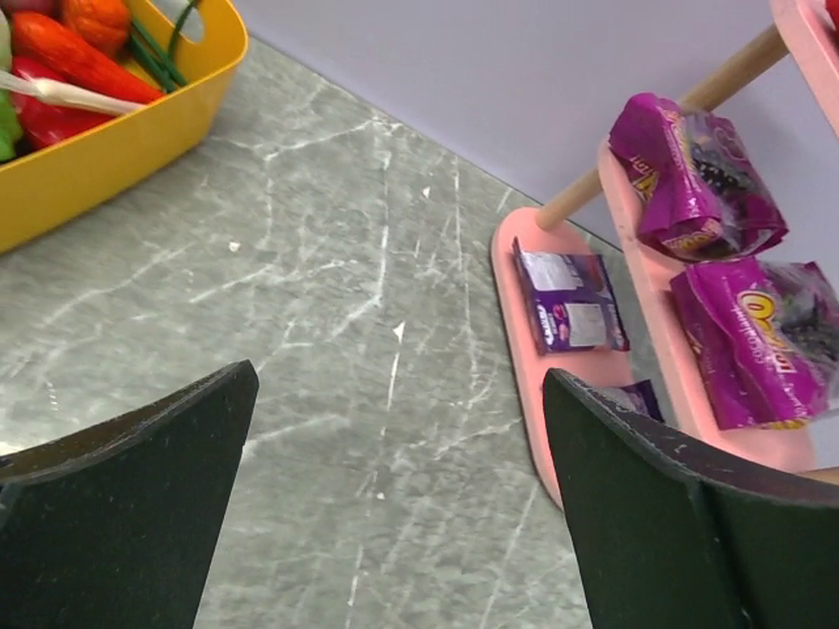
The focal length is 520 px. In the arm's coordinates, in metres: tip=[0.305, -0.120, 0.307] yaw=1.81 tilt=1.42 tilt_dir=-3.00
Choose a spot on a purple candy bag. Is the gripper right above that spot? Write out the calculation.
Purple candy bag: pixel (712, 210)
Spot straight below the gripper: (195, 509)
Offset right in the picture: about 0.293 m
Offset up in the picture: about 0.217 m
Picture right, in the arm's axes = (cos(yaw), sin(yaw)) = (cos(1.81), sin(1.81)) = (-0.237, 0.972)
Picture up, in the arm's axes = (-sin(yaw), cos(yaw)) = (-0.972, -0.237)
Move = offset right * picture right + offset up * picture up = 0.293 * (-0.237, 0.972) + 0.217 * (-0.972, -0.237) = (-0.280, 0.233) m
Goal = tip + move = (0.305, -0.120) + (-0.280, 0.233) = (0.025, 0.113) m
Distance to move = sqrt((-0.280)^2 + 0.233^2) = 0.364 m
Lined up (within 0.02 m)? 0.364 >= 0.02, so no
